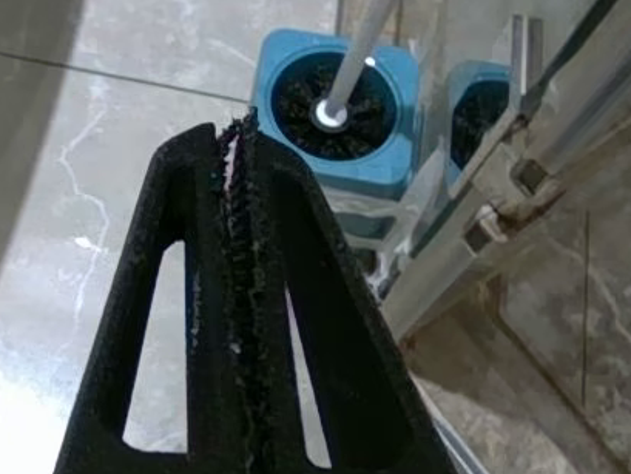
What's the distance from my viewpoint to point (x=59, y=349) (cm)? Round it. 67
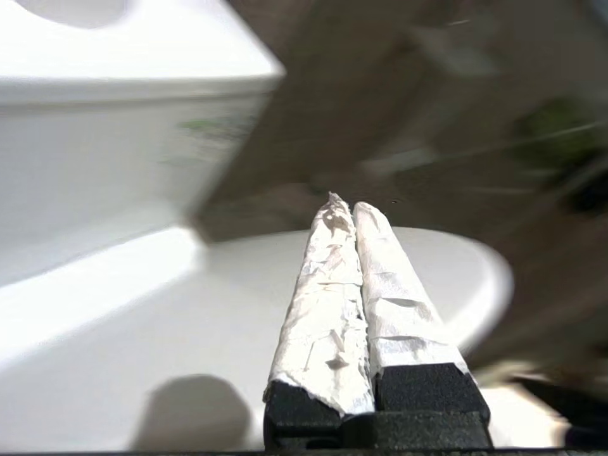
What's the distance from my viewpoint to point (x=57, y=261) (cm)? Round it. 52
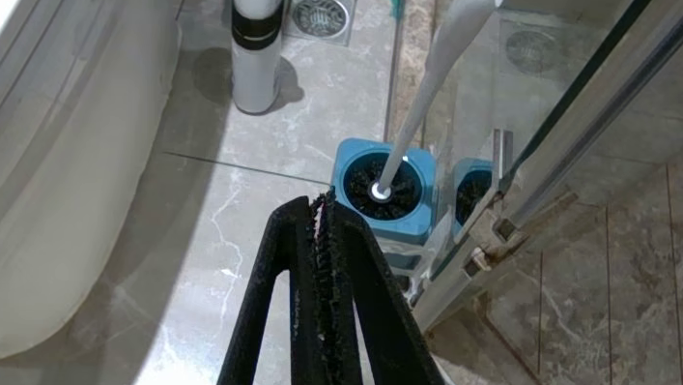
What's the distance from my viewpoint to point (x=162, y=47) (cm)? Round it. 76
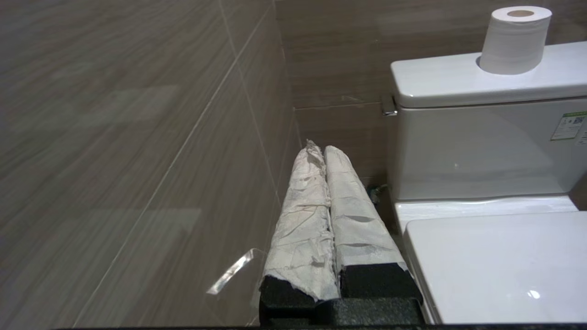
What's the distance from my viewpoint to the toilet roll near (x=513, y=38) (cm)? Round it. 52
